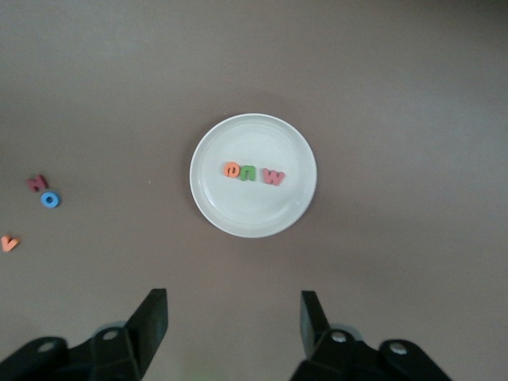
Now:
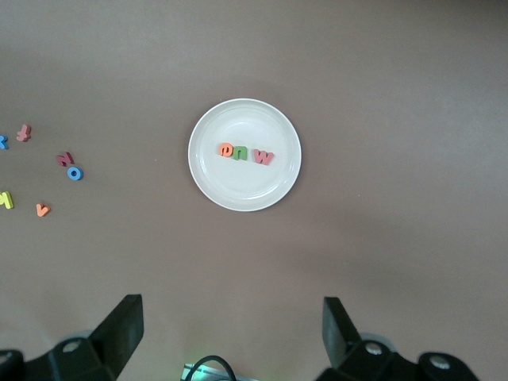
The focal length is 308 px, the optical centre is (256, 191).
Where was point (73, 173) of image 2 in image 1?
[48, 199]
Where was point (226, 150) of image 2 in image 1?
[232, 170]
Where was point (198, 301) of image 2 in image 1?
[200, 335]
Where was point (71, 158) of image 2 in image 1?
[46, 182]
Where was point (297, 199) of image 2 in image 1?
[309, 221]
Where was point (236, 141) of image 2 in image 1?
[243, 160]
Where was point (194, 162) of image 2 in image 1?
[195, 184]
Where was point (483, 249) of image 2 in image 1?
[494, 264]
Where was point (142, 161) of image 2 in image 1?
[133, 184]
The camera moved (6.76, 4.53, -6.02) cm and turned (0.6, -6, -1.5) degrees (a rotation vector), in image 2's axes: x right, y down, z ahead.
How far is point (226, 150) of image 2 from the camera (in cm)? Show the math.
Same point in image 1: (232, 170)
Lens distortion: small
Corrected for the turn = (232, 170) rotated by (-0.6, 6, 1.5) degrees = (265, 173)
Disparity in x = 265 - 226 = 39 px
Pixels from centre = 265 - 256 = 9 px
Depth = (focal length * move right - pixels from centre * move ahead) / disparity = (308 * 6.76 - 9 * (-6.02)) / 39 = (2082.08 - (-54.18)) / 39 = 2136.26 / 39 = 54.8 cm
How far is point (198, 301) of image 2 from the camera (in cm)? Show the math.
Same point in image 1: (200, 335)
Lens distortion: small
Corrected for the turn = (200, 335) rotated by (-0.6, 6, 1.5) degrees = (229, 336)
Disparity in y = 336 - 301 = 35 px
Pixels from centre = 336 - 191 = 145 px
Depth = (focal length * move down - pixels from centre * move ahead) / disparity = (308 * 4.53 - 145 * (-6.02)) / 35 = (1395.24 - (-872.9)) / 35 = 2268.14 / 35 = 64.8 cm
